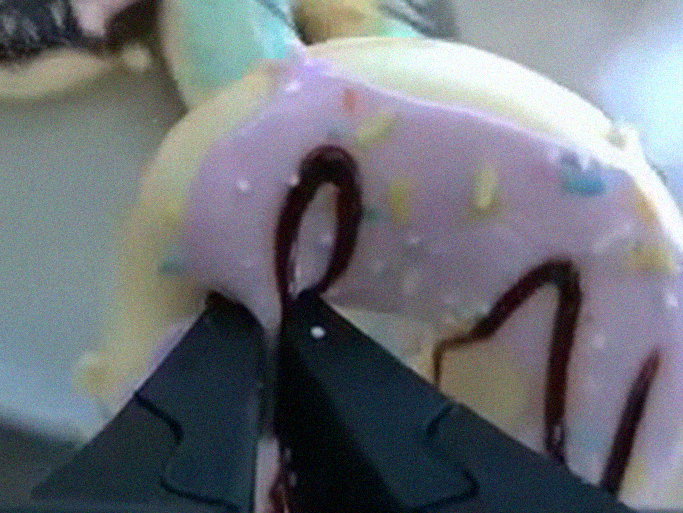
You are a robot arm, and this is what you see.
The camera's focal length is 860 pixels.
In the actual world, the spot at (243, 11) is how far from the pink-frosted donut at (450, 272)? The distance of the spot at (243, 11) from the pink-frosted donut at (450, 272) is about 12.4 cm.
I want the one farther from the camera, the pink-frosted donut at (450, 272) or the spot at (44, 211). Checking the pink-frosted donut at (450, 272) against the spot at (44, 211), the farther from the camera turns out to be the spot at (44, 211).
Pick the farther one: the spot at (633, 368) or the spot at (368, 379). Between the spot at (633, 368) and the spot at (368, 379), the more distant from the lens is the spot at (633, 368).
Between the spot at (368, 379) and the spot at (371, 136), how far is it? The straight-line distance between the spot at (371, 136) and the spot at (368, 379) is 2.9 cm.
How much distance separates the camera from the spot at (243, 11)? From where the picture was taken, the spot at (243, 11) is about 20.6 cm away.
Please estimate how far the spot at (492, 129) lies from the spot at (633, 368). Going straight from the spot at (492, 129) to the spot at (633, 368) covers 3.2 cm.
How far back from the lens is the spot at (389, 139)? The camera's distance to the spot at (389, 139) comes out to 9.8 cm.
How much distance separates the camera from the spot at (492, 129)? The camera's distance to the spot at (492, 129) comes out to 10.0 cm.
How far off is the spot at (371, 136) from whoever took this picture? From the lens, the spot at (371, 136) is about 9.8 cm away.
